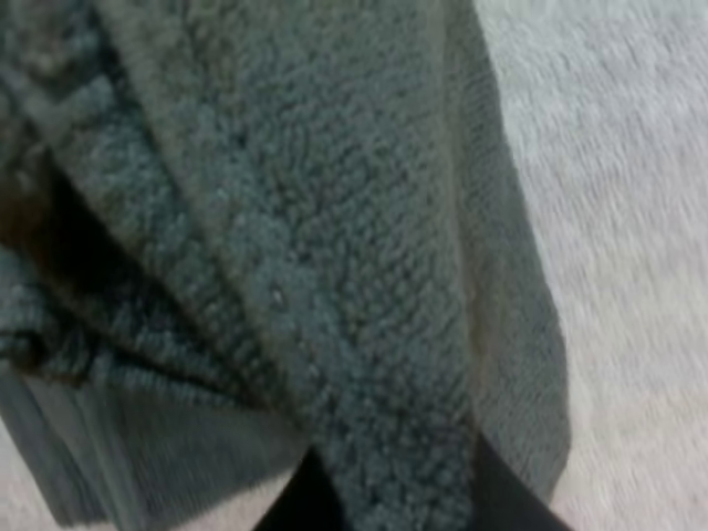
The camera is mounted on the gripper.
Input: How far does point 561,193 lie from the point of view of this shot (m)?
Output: 0.229 meters
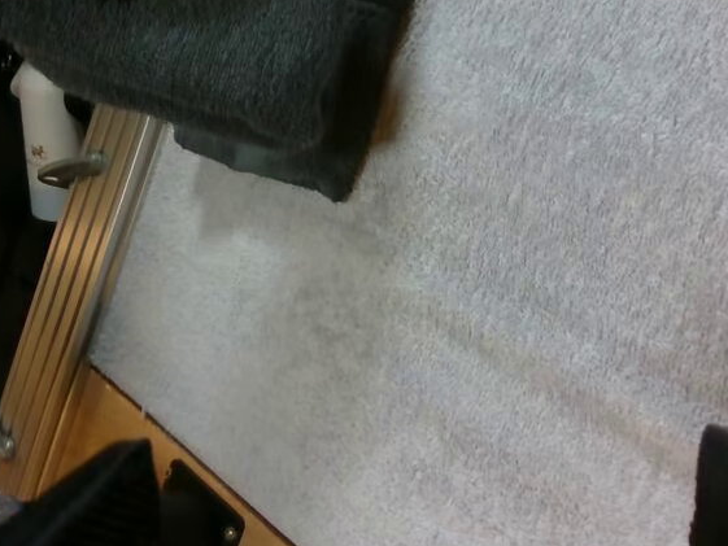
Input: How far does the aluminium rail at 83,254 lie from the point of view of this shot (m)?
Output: 0.678 meters
